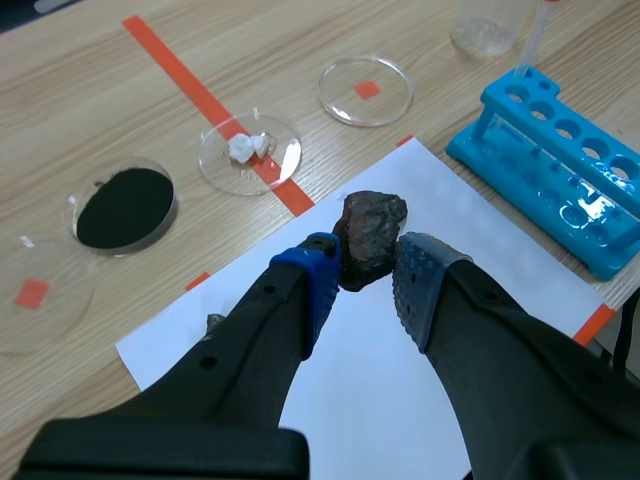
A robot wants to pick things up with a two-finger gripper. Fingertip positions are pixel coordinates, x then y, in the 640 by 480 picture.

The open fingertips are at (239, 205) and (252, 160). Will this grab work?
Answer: No

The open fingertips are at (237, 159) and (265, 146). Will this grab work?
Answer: No

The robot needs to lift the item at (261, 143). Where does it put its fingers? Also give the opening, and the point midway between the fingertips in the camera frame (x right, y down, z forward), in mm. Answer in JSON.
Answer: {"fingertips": [[244, 174], [254, 132]], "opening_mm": 46, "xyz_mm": [-65, -83, 344]}

